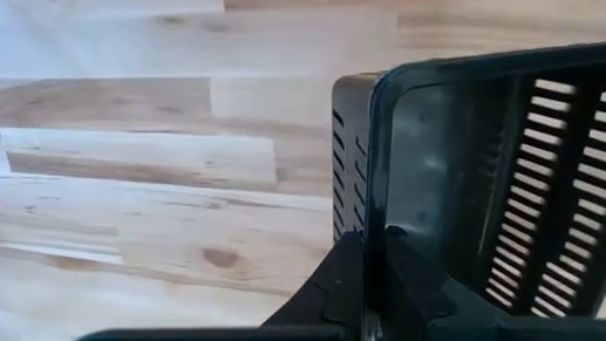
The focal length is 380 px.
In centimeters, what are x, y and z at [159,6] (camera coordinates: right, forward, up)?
(-10.4, 28.9, 12.0)

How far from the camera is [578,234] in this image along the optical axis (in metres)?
0.14

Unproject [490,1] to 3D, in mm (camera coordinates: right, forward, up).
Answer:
(110, 218, 99)

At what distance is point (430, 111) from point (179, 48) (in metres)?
0.21

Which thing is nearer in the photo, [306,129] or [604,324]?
[604,324]

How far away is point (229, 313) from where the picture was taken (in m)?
0.36

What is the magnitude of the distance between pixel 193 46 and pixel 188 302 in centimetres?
23.4

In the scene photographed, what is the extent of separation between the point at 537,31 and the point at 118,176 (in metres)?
0.34

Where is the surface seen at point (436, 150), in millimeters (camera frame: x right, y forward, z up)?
(59, 165, 9)

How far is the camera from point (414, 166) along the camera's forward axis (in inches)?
6.54

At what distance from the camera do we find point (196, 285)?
14.12 inches

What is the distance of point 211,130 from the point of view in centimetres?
30.5

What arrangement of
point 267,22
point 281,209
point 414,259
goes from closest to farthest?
point 414,259
point 267,22
point 281,209

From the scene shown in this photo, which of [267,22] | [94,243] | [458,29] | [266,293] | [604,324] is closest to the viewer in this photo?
[604,324]

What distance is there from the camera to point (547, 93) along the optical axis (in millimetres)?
150

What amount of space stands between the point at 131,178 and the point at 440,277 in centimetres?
32.6

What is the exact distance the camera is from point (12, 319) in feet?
1.55

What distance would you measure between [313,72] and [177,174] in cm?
14.7

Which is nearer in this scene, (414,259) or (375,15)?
(414,259)

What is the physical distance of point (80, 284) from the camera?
0.41 meters

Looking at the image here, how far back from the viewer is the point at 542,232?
158mm

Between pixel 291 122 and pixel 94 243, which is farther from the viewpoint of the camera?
pixel 94 243

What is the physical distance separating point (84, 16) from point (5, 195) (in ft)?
0.72
